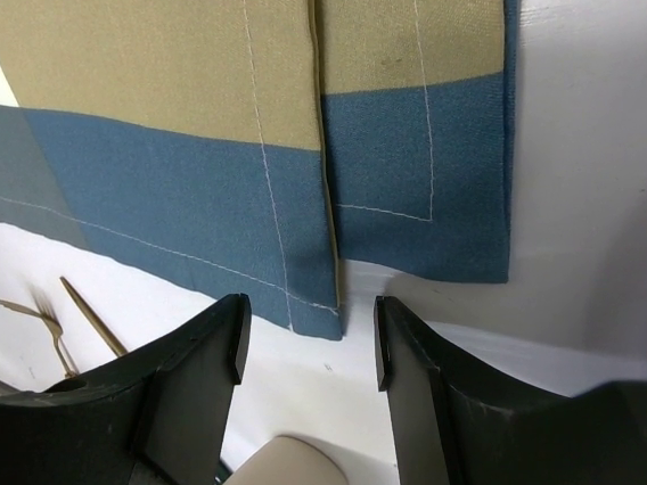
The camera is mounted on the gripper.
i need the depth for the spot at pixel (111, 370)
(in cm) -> Roughly 8.5 centimetres from the viewpoint.
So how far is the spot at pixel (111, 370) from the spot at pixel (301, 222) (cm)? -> About 7.6 centimetres, straight-line.
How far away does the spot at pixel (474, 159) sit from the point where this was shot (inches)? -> It's 4.2 inches away.
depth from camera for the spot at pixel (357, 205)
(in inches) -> Maybe 5.2 inches.
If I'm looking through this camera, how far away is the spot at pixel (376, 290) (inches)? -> About 5.8 inches.
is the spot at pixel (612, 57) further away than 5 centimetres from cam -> yes
